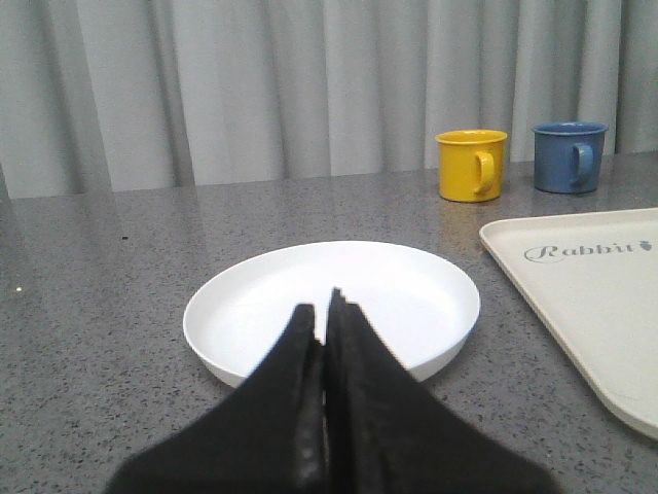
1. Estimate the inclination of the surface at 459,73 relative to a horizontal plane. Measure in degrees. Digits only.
89
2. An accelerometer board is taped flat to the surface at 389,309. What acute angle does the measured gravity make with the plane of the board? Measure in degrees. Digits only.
89
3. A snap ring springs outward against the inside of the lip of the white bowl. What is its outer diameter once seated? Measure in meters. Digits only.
0.17
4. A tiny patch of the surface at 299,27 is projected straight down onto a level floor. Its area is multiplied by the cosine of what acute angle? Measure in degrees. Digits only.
89
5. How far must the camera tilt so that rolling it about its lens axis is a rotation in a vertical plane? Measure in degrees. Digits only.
21
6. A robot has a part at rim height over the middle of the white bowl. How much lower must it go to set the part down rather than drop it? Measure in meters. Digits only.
0.02
